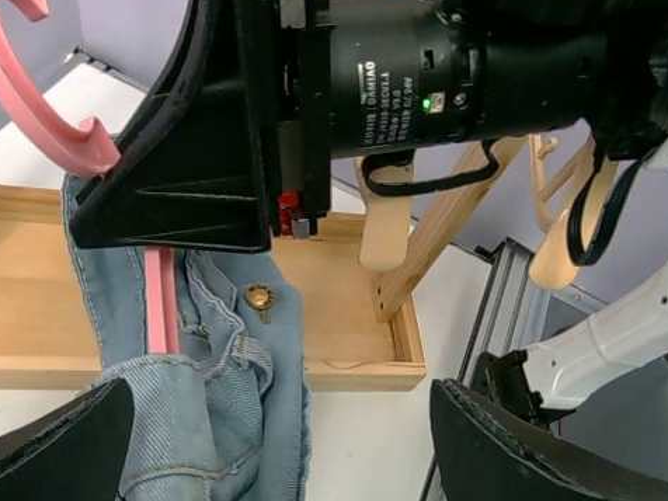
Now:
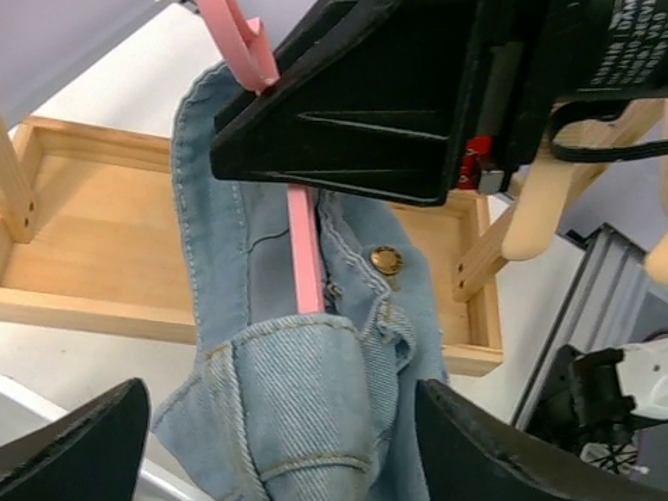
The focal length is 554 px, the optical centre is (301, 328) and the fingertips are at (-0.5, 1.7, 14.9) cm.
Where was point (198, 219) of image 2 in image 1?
[97, 277]
